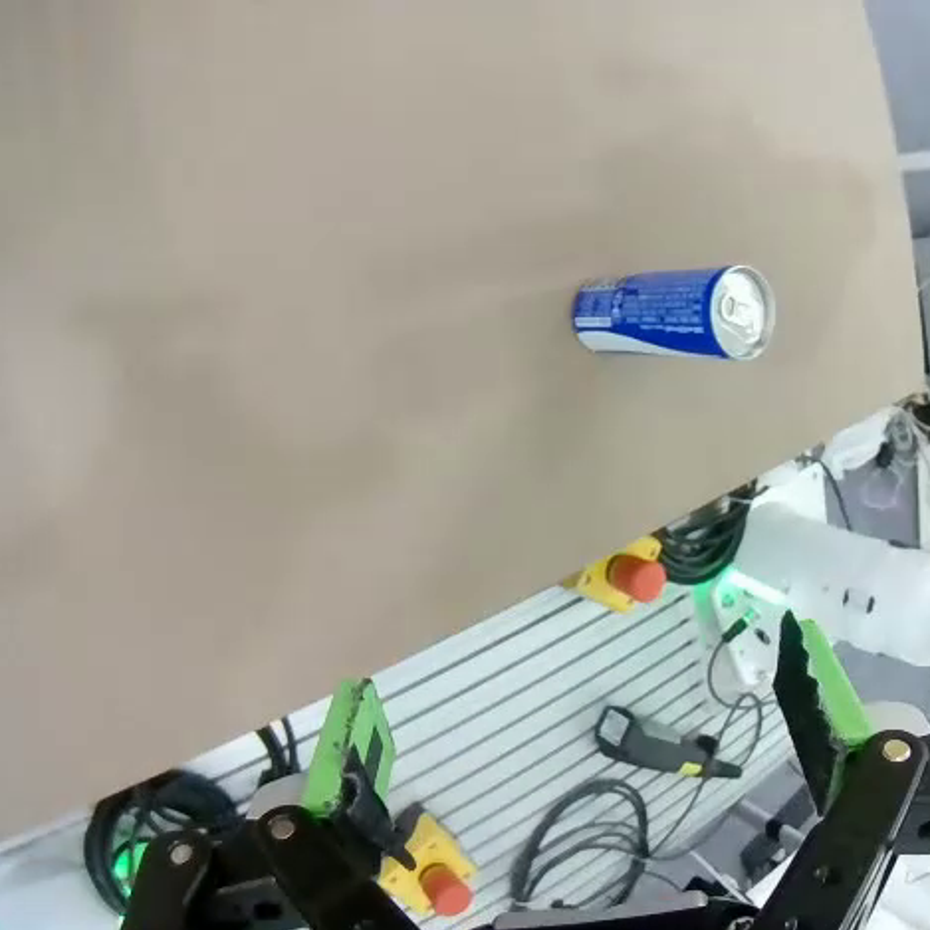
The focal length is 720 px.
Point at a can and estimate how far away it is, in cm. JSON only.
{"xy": [710, 312], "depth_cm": 36.0}
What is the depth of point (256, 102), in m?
0.34
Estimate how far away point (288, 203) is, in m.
0.36
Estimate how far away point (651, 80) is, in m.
0.47
